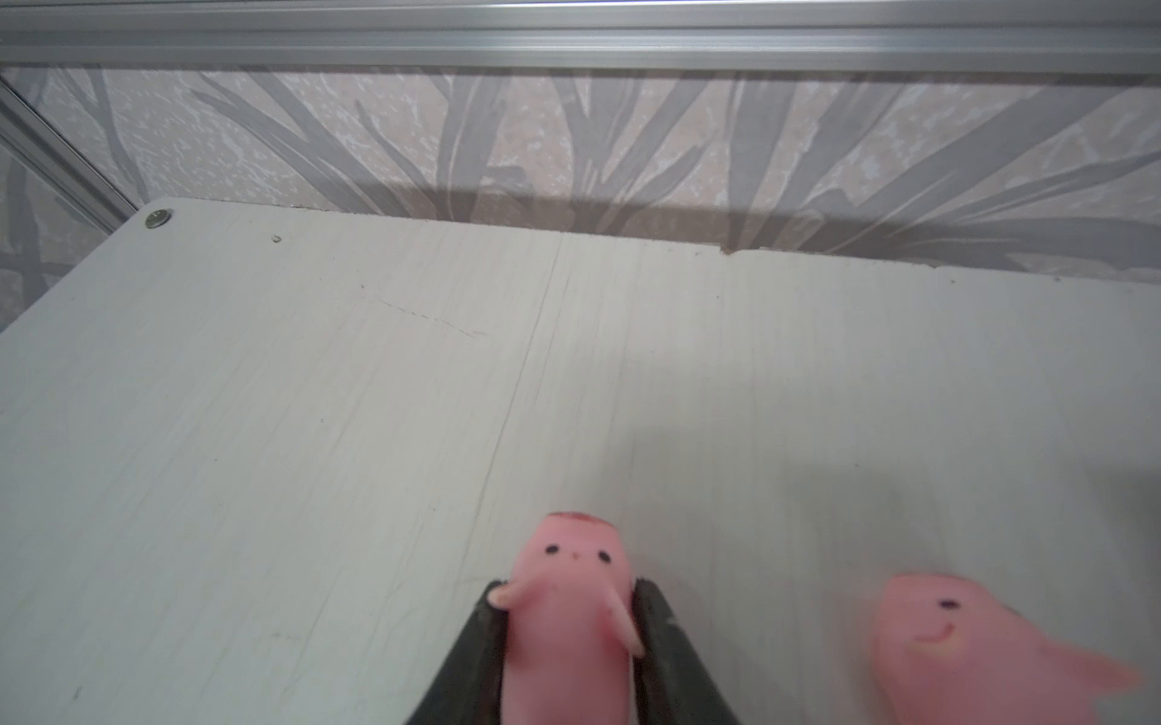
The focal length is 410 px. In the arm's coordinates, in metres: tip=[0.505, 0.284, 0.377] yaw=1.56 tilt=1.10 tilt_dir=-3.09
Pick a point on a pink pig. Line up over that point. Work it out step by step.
Pink pig: at (574, 628)
Spot straight below the gripper: (560, 599)
Error right in the picture ≈ 0.004 m
Error up in the picture ≈ -0.007 m
Picture right, in the arm's axes = (cos(yaw), sin(yaw)) = (cos(1.56), sin(1.56)) = (0.011, 1.000)
Picture up, in the arm's axes = (-sin(yaw), cos(yaw)) = (-1.000, 0.011)
Move = error right × picture right + error up × picture up = 0.004 × (0.011, 1.000) + (-0.007) × (-1.000, 0.011) = (0.007, 0.004) m
Target = tip + move = (0.505, 0.284) + (0.007, 0.004) = (0.512, 0.288) m
Length of the move = √(0.007² + 0.004²) = 0.008 m
Already lined up (within 0.02 m)? 0.008 < 0.02, so yes
